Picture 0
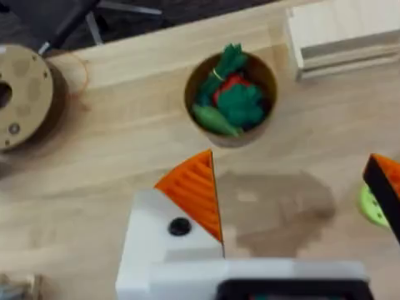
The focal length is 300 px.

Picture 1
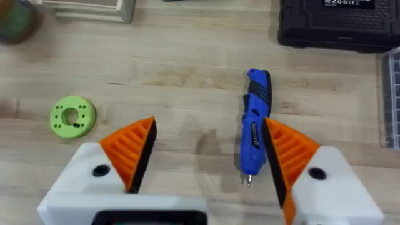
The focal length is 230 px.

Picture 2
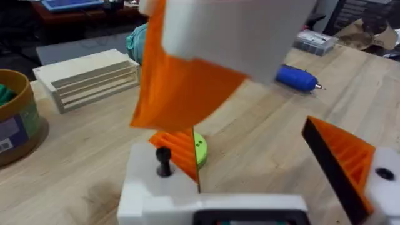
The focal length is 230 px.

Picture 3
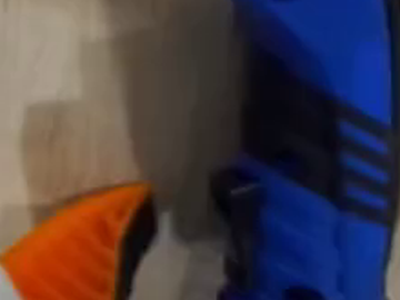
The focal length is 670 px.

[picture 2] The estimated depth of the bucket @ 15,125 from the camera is 12.4 in.
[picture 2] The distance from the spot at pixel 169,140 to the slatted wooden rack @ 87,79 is 16.0 in.
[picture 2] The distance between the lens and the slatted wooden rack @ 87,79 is 18.7 in.
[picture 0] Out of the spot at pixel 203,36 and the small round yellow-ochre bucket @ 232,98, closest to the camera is the small round yellow-ochre bucket @ 232,98.
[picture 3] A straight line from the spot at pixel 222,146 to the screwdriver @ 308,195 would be 1.7 in long.
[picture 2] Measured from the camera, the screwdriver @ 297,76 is 21.6 in away.
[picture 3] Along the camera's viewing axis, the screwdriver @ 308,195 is 6.4 in out.
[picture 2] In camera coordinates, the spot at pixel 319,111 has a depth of 19.9 in.
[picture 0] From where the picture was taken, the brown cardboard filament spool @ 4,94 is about 22.8 in away.
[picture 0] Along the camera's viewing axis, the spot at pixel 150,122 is 21.9 in out.
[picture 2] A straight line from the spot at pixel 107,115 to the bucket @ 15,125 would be 6.0 in long.
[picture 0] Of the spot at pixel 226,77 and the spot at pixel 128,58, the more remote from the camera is the spot at pixel 128,58.
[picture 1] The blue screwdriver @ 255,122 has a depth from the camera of 16.6 in.
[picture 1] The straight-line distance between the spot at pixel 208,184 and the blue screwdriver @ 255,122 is 6.0 in.
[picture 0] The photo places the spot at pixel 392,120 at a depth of 19.1 in.
